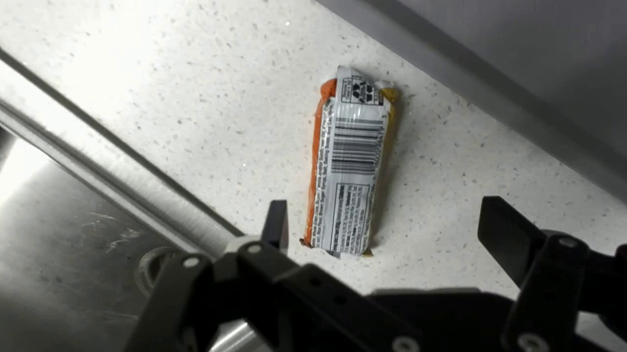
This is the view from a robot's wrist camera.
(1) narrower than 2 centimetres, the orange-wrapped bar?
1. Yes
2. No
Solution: 2
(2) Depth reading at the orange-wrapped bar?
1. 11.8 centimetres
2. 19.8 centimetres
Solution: 2
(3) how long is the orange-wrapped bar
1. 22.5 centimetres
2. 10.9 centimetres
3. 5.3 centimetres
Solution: 2
